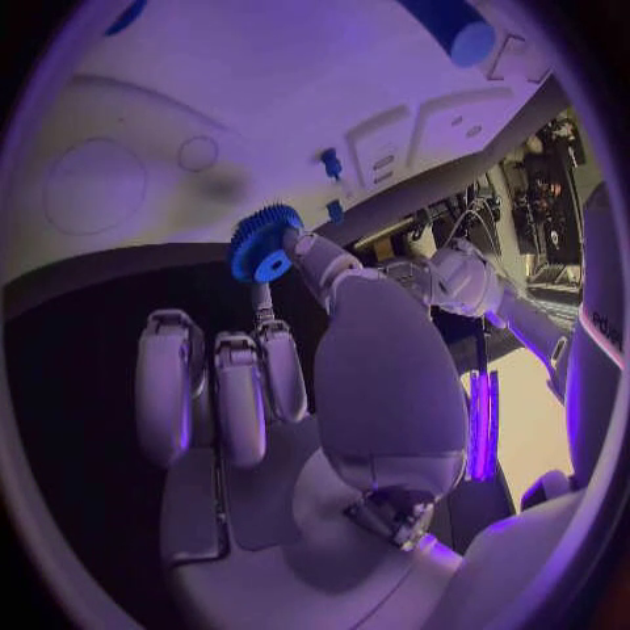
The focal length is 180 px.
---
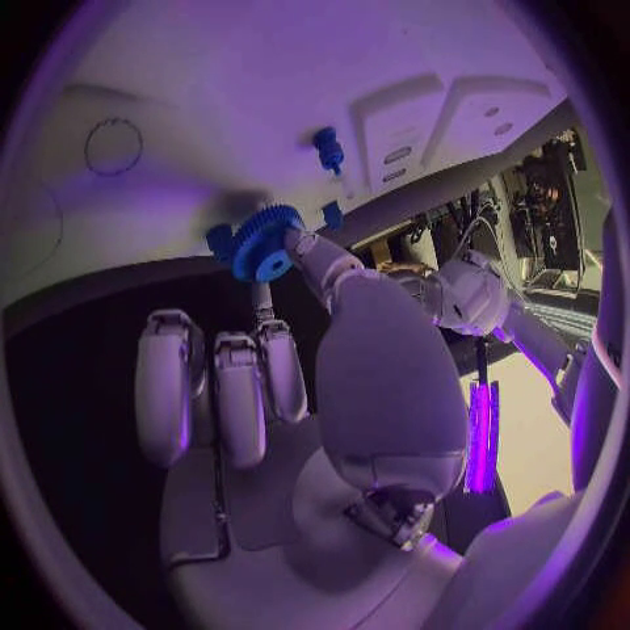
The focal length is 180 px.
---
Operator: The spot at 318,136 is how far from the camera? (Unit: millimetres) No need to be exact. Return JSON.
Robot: {"value_mm": 85}
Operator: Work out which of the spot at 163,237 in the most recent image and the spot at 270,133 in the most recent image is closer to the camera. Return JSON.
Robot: {"value": "spot at 270,133 in the most recent image"}
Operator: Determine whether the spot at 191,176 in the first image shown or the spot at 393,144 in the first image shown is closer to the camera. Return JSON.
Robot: {"value": "spot at 191,176 in the first image shown"}
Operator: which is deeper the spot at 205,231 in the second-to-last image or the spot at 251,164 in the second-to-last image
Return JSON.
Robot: {"value": "spot at 205,231 in the second-to-last image"}
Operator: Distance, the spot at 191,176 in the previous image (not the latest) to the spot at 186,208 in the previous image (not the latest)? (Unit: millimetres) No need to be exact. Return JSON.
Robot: {"value_mm": 30}
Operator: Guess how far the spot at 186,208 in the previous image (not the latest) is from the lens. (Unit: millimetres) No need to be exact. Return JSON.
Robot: {"value_mm": 109}
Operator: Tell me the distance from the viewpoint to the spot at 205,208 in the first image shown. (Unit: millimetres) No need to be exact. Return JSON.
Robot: {"value_mm": 123}
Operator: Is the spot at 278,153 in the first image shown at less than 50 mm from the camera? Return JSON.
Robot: {"value": false}
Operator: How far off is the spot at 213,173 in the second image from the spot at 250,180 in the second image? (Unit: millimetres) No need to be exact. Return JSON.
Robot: {"value_mm": 27}
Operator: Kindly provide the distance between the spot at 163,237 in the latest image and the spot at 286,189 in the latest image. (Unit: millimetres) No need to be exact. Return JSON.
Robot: {"value_mm": 100}
